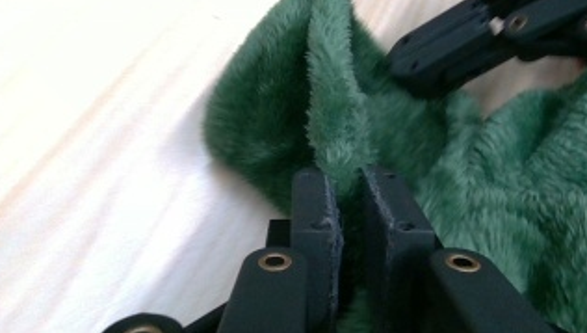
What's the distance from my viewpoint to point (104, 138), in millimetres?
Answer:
161 mm
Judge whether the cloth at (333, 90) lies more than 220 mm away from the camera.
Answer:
No
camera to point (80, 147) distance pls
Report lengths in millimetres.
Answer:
158 mm
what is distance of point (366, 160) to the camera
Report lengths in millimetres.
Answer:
101 mm
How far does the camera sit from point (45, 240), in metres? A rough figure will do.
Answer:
0.14 m
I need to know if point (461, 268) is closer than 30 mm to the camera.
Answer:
No
